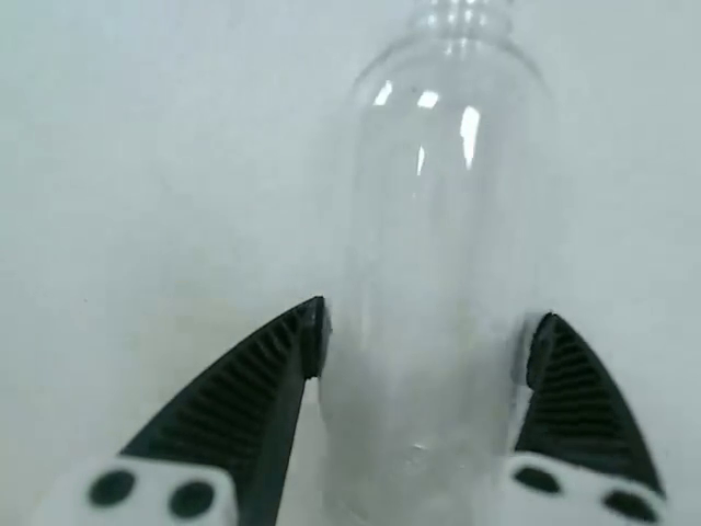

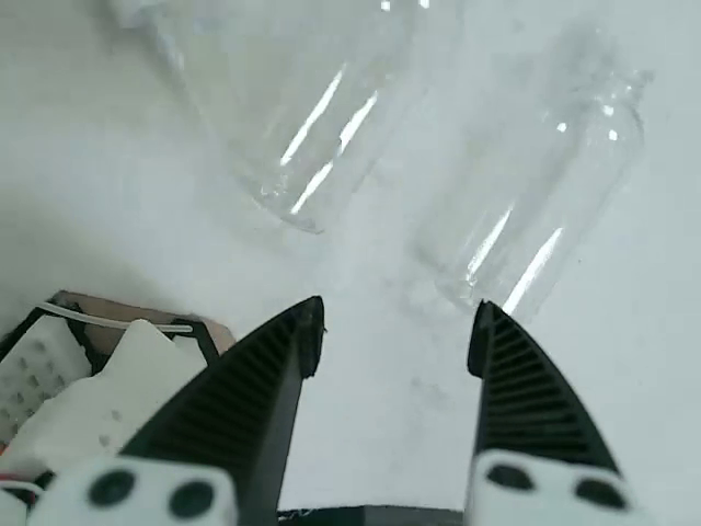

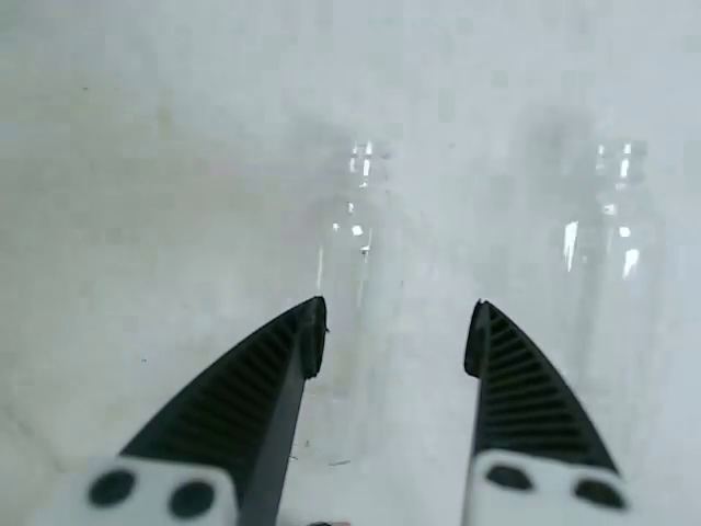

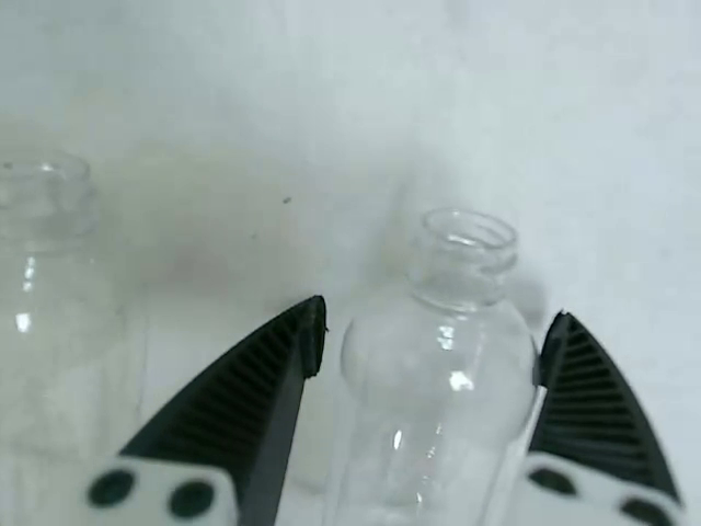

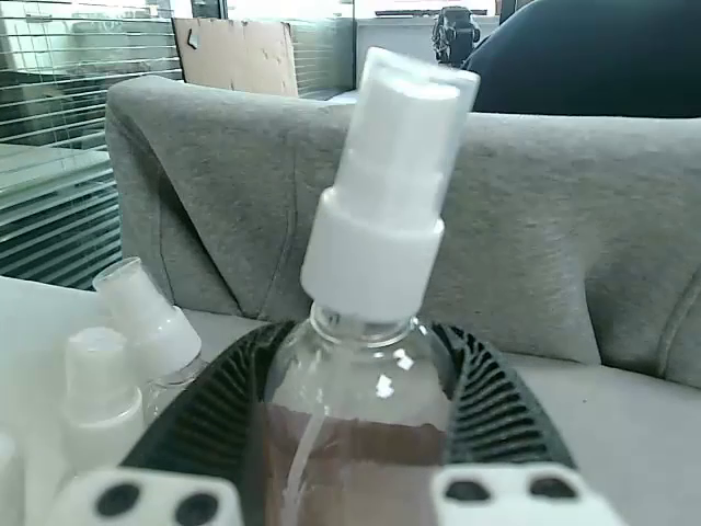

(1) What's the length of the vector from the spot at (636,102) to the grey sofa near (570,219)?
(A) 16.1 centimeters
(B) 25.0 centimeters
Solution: (B)
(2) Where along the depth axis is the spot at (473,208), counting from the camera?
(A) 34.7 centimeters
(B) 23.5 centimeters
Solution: (B)
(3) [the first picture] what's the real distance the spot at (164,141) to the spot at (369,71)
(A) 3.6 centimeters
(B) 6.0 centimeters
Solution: (B)
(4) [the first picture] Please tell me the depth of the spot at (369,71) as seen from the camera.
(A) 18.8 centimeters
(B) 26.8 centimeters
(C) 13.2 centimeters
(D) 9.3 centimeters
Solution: (C)
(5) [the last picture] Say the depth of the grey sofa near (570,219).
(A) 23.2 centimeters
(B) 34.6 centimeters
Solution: (A)
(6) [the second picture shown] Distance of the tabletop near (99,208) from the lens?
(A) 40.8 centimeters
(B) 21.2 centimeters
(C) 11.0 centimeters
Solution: (B)
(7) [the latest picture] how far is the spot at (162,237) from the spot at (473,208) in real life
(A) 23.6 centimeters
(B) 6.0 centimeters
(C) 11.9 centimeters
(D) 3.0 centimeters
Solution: (A)
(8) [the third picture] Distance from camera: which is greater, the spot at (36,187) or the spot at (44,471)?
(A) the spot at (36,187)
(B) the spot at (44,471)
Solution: (B)
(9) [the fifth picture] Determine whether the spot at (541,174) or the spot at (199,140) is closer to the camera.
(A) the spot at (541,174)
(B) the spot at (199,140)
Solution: (A)
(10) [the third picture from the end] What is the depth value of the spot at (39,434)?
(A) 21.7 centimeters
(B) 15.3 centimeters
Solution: (A)
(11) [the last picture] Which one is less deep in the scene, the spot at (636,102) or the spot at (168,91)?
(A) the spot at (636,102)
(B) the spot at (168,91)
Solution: (B)
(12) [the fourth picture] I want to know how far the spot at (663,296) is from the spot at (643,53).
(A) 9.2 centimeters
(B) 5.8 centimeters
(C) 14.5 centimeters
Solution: (B)
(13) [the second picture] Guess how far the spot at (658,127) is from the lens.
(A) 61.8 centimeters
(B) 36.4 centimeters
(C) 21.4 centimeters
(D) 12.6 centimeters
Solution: (C)
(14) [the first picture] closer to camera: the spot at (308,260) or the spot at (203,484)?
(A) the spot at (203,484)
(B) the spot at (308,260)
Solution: (A)
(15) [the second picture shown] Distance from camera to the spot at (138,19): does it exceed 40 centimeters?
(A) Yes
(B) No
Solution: (B)
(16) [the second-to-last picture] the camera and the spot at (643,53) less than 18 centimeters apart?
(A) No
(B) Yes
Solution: (B)
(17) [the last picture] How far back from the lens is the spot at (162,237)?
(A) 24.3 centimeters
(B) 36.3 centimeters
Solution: (B)
